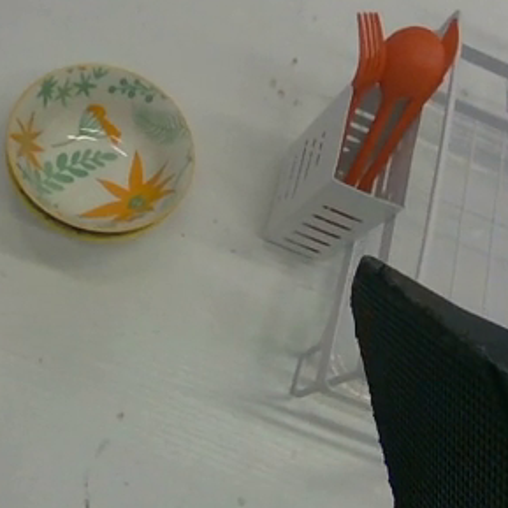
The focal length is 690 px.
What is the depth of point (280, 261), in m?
0.501
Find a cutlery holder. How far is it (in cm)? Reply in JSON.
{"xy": [317, 215], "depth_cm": 44.4}
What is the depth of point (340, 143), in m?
0.411
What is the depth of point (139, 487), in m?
0.415
